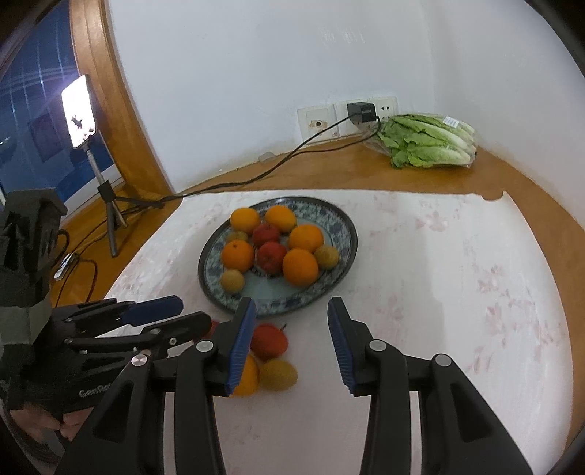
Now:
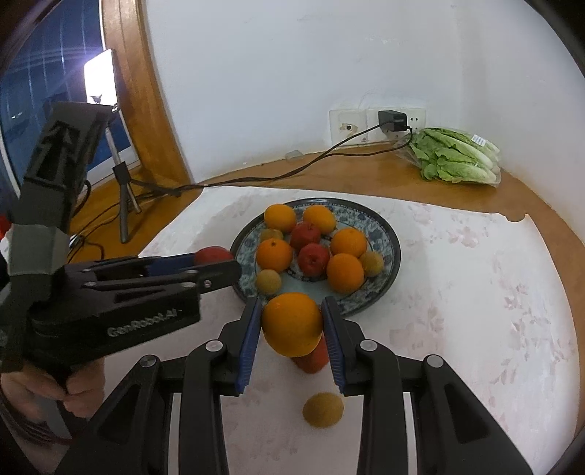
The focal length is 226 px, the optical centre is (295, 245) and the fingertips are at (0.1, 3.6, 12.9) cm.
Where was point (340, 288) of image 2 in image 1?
[295, 281]
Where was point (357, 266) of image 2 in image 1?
[310, 260]
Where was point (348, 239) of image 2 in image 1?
[303, 235]
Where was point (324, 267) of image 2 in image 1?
[281, 263]
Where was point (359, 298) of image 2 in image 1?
[315, 290]
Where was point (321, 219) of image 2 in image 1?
[279, 218]
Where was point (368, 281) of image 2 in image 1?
[326, 273]
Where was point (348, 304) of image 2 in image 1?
[304, 297]
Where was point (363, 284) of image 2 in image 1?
[321, 277]
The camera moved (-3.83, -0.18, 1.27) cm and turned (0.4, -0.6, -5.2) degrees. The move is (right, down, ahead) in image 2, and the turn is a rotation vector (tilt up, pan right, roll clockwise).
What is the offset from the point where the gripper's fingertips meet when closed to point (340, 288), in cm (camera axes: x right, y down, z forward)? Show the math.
In image 1: (295, 281)
Lens distortion: small
Without the rotation = (295, 281) rotated by (-0.4, 0.6, 5.2) degrees = (294, 283)
Parallax in x = 294 − 340 = -46 px
Pixels from centre = 294 − 295 = -1 px
Depth = (focal length × move right − pixels from centre × move ahead) ÷ parallax = (226 × (-3.83) − (-1) × 1.27) ÷ (-46) = (-865.58 − (-1.27)) ÷ (-46) = -864.31 ÷ (-46) = 18.8 cm
Right of the camera ≈ 3.9 cm
Down from the camera ≈ 3.7 cm
From the fingertips = (right, down, depth) − fingertips = (3.9, 3.7, 18.8) − (0.1, 3.6, 12.9) = (3.8, 0.1, 5.9) cm
Is that point where the fingertips would close? no
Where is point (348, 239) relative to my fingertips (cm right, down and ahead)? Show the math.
In image 1: (303, 235)
Lens distortion: small
Without the rotation = (303, 235) rotated by (-0.4, 0.6, 5.2) degrees = (306, 237)
Parallax in x = 306 − 348 = -42 px
Pixels from centre = 306 − 295 = 11 px
Depth = (focal length × move right − pixels from centre × move ahead) ÷ parallax = (226 × (-3.83) − 11 × 1.27) ÷ (-42) = (-865.58 − 13.97) ÷ (-42) = -879.55 ÷ (-42) = 20.9 cm
Right of the camera ≈ 5.1 cm
Down from the camera ≈ -0.6 cm
From the fingertips = (right, down, depth) − fingertips = (5.1, -0.6, 20.9) − (0.1, 3.6, 12.9) = (5.0, -4.2, 8.0) cm
Is that point where the fingertips would close? no
